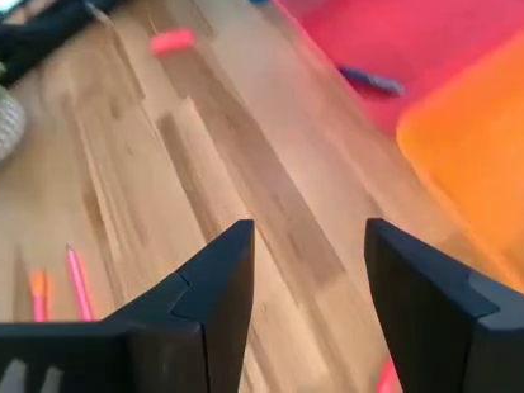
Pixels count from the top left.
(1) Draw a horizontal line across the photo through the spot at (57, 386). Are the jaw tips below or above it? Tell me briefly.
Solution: In the photo, the jaw tips are above the spot at (57, 386).
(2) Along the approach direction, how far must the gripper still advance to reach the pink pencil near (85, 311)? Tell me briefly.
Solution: Something like 19 centimetres.
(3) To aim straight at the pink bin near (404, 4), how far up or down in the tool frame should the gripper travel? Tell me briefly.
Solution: 6 centimetres up relative to the gripper axis.
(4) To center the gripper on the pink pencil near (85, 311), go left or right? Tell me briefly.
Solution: Left, that's it.
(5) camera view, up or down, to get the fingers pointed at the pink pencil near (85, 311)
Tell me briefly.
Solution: Down, in the image.
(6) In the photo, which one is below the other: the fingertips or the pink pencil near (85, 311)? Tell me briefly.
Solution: In the photo, the pink pencil near (85, 311) is below the fingertips.
